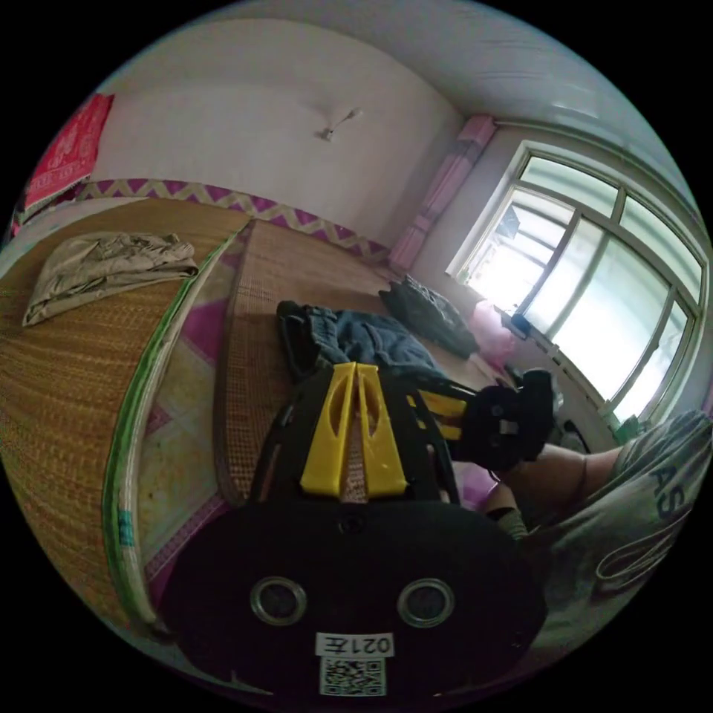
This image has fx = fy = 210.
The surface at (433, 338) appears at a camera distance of 76.4 centimeters.
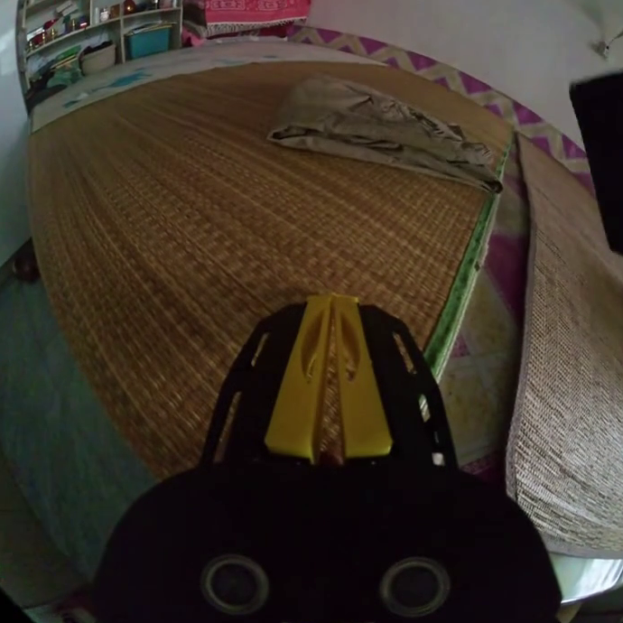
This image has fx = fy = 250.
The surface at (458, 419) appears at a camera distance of 21.9 centimeters.
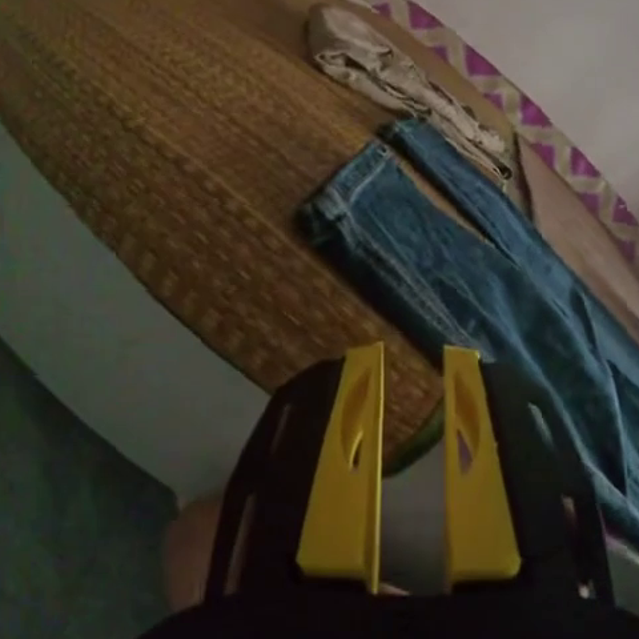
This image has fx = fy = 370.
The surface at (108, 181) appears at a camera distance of 27.5 centimeters.
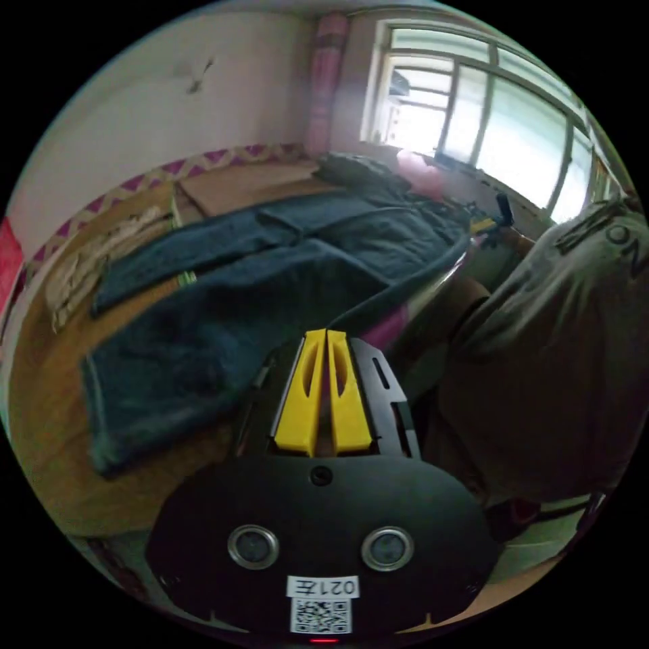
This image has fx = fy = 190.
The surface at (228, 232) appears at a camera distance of 36.6 centimeters.
